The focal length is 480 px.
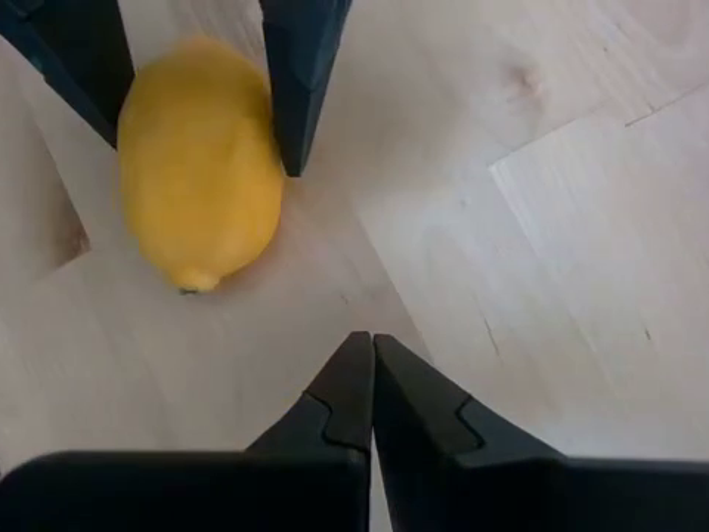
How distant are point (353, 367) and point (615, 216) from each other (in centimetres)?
12.1

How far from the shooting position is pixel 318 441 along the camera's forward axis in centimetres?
6.0

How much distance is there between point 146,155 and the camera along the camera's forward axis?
132mm

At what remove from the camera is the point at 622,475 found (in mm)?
36

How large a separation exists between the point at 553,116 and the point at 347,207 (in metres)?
0.08

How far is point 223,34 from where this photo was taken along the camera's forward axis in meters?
0.18

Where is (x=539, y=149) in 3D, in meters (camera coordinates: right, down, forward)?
(0.063, -0.039, 0.166)

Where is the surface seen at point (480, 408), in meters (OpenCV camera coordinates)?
(0.018, 0.021, 0.071)

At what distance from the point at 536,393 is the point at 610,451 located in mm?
29

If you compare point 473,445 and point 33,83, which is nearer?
point 473,445

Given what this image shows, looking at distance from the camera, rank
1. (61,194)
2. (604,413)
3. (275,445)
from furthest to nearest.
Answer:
1. (61,194)
2. (604,413)
3. (275,445)

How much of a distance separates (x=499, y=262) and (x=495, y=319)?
0.02 meters

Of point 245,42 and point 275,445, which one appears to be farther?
point 245,42

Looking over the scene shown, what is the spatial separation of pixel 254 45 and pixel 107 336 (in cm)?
12.2

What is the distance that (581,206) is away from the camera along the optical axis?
0.16 m

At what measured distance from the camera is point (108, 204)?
17.7cm

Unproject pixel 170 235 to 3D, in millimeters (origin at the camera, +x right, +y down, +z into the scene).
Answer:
(-52, -9, 134)

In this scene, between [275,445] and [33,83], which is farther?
[33,83]

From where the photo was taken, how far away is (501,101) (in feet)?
0.55

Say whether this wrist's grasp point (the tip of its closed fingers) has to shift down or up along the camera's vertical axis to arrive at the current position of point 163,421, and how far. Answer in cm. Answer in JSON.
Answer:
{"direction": "down", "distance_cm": 3.8}

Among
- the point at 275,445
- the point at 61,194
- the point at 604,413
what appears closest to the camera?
the point at 275,445

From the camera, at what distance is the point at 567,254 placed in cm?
16.2

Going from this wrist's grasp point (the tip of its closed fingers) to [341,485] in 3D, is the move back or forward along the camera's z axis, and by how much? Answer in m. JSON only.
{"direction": "back", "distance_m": 0.075}

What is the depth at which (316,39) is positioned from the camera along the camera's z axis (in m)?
0.11

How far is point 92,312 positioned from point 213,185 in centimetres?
8.3

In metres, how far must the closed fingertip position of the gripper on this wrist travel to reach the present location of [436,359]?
0.06

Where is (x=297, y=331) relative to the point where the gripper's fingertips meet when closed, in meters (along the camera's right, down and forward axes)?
(-0.025, 0.004, 0.059)
